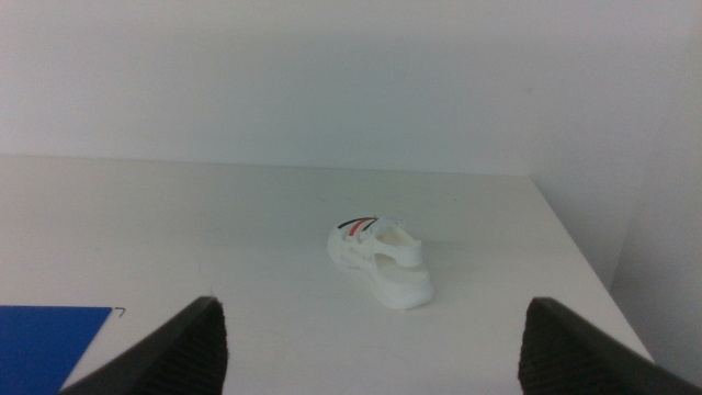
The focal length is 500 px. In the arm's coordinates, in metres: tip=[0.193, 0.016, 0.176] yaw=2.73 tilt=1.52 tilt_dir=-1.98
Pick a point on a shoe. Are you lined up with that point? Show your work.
Shoe: pixel (377, 261)
Spot straight below the gripper: below the image
Gap right in the image ≈ 0.015 m
Gap up in the image ≈ 0.260 m
Image right, in the arm's axes = (cos(yaw), sin(yaw)) = (cos(2.73), sin(2.73)) = (-0.916, 0.400)
Image up, in the arm's axes = (-sin(yaw), cos(yaw)) = (-0.400, -0.916)
Move = gap right × image right + gap up × image up = 0.015 × (-0.916, 0.400) + 0.260 × (-0.400, -0.916) = (-0.118, -0.232) m
Goal = tip + move = (0.193, 0.016) + (-0.118, -0.232) = (0.075, -0.216) m
Length of the move = √((-0.118)² + (-0.232)²) = 0.260 m
Lined up (within 0.02 m)? 0.260 ≥ 0.02, so no
